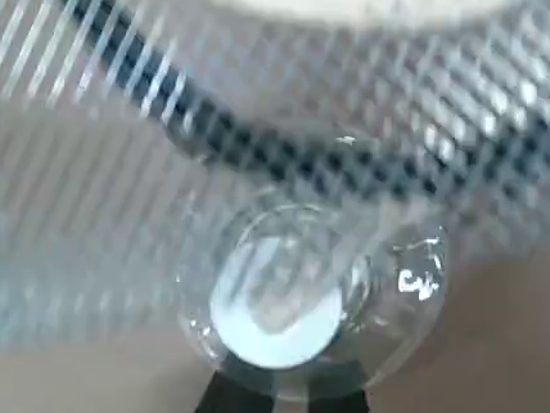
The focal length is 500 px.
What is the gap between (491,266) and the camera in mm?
174

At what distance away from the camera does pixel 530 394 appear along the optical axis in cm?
17.1

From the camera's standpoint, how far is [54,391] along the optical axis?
0.196m

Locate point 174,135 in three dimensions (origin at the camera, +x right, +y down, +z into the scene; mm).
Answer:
(-11, -8, 58)

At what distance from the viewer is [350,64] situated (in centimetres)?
5.4

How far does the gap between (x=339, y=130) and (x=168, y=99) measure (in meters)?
0.020

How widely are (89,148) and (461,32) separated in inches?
1.70

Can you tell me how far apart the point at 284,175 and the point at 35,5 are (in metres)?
0.034

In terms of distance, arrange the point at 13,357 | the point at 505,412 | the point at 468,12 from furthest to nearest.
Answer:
the point at 13,357
the point at 505,412
the point at 468,12

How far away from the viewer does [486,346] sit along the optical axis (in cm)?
17.3

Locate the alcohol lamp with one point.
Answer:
[288,297]

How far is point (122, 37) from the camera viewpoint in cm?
5.8

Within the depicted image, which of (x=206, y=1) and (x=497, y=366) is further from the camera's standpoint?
(x=497, y=366)

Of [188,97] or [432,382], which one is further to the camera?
[432,382]

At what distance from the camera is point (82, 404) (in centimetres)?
19.4

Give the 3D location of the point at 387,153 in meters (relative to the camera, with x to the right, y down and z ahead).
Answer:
(0.013, -0.006, 0.055)

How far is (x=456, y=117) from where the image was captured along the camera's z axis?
5.3 centimetres

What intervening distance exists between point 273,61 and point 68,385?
0.181 metres
